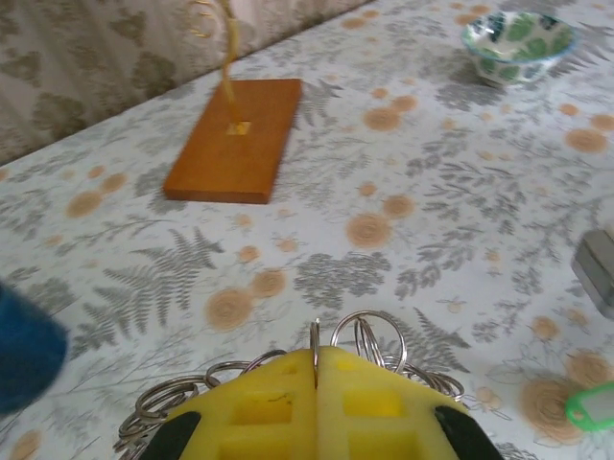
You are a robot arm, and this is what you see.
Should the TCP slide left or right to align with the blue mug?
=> left
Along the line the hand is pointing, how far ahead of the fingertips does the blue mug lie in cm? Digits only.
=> 14.3
